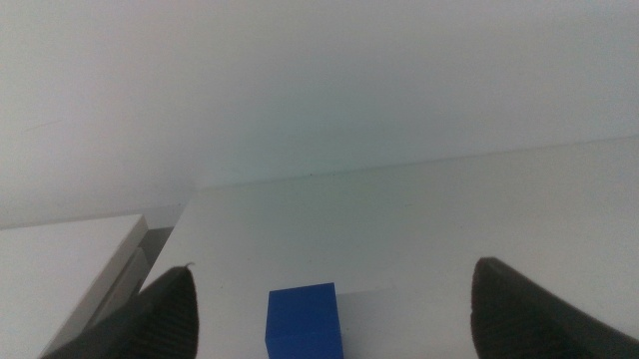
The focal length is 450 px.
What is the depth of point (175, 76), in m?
0.583
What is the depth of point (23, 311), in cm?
44.9
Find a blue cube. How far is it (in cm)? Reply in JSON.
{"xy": [305, 321], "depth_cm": 31.1}
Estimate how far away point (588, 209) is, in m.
0.479
